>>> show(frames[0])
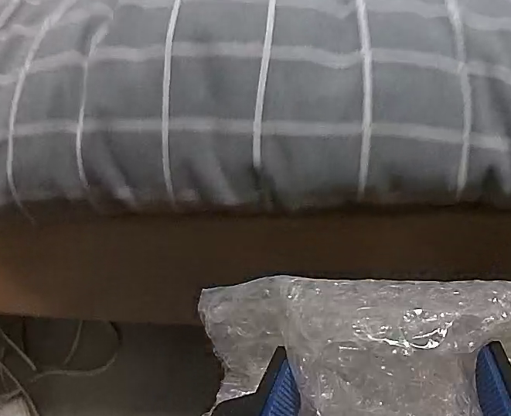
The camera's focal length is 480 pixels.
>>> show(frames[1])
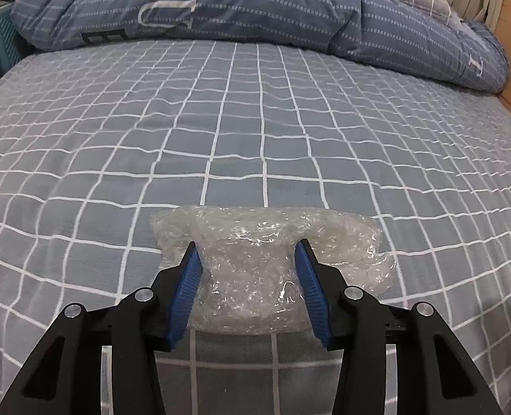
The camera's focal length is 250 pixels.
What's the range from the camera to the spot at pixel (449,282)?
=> 6.3 inches
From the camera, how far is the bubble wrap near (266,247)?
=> 4.5 inches
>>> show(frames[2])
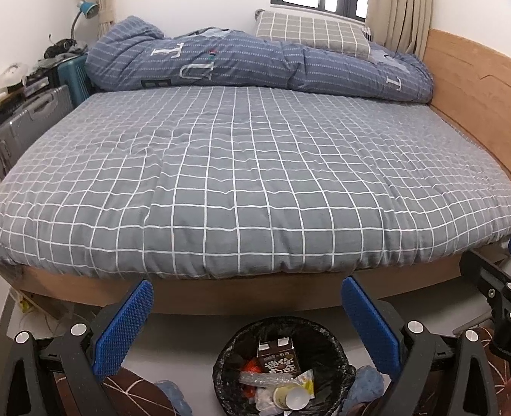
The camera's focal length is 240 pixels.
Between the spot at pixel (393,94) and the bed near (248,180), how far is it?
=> 44.1 inches
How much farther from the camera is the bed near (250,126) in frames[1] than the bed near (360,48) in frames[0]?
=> 2.2 inches
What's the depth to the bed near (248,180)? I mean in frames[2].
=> 16.2 inches
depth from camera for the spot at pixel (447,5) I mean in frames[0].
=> 8.8 inches
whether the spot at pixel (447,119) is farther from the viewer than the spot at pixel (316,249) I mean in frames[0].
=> no
